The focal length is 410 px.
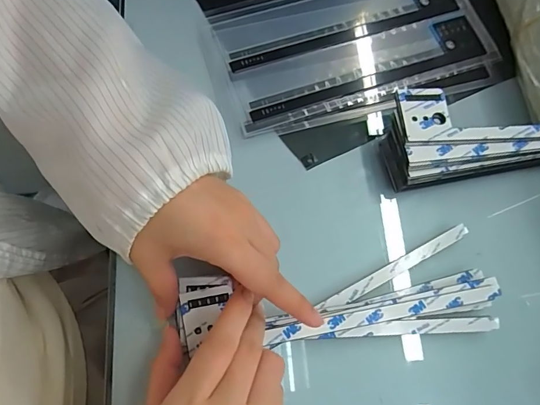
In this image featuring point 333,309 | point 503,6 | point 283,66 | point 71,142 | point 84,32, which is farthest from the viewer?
point 503,6

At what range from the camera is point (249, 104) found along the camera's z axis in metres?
0.341

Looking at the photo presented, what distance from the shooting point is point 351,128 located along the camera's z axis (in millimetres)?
352

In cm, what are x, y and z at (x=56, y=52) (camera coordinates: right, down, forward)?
(-13.2, -9.2, 24.2)

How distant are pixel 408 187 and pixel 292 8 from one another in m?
0.192

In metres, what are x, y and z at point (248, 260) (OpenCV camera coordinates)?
(-0.014, 0.034, 0.233)

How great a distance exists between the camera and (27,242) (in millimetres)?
305

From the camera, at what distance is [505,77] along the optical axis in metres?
0.388

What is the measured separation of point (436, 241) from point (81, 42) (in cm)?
28.5

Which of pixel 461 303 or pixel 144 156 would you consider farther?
pixel 461 303

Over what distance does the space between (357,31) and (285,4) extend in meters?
0.069

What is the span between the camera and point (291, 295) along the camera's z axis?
0.248 meters

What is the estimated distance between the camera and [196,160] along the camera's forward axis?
0.769 feet

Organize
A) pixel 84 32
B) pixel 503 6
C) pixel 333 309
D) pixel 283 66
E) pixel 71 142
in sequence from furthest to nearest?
1. pixel 503 6
2. pixel 283 66
3. pixel 333 309
4. pixel 84 32
5. pixel 71 142

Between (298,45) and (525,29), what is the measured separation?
0.186m

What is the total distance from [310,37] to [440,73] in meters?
0.117

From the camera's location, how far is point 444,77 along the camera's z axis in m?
0.372

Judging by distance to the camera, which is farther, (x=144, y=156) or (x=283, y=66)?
(x=283, y=66)

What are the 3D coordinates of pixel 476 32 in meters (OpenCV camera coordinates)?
(0.183, -0.152, 0.394)

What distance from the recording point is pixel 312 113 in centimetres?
34.6

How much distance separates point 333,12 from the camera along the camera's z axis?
0.383m

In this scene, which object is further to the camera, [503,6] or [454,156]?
[503,6]

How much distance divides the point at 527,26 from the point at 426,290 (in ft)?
0.775
